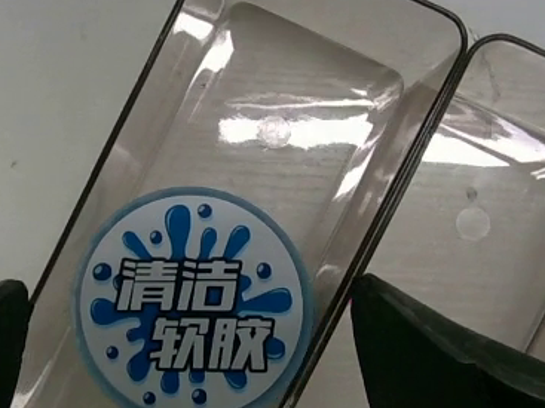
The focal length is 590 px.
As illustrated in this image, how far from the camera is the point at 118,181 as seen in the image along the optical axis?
22.2 cm

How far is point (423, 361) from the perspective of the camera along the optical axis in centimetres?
10.1

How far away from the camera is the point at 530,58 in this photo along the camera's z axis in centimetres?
22.8

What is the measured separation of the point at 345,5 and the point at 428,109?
50mm

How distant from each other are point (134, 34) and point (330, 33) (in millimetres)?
75

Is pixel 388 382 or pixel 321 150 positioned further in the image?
pixel 321 150

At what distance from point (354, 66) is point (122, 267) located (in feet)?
0.404

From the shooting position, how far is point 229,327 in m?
0.148

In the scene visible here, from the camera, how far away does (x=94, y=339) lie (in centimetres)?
14.7

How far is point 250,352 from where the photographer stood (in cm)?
14.8

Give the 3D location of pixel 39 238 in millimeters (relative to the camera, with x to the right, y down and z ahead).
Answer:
(-91, 13, 220)

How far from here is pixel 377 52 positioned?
22.4 cm

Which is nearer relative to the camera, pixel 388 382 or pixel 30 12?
pixel 388 382

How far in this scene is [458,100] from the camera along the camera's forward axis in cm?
22.4

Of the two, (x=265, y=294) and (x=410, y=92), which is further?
(x=410, y=92)

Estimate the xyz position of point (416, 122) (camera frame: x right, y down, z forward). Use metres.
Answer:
(0.053, -0.030, 0.224)

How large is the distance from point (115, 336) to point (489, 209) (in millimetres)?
146
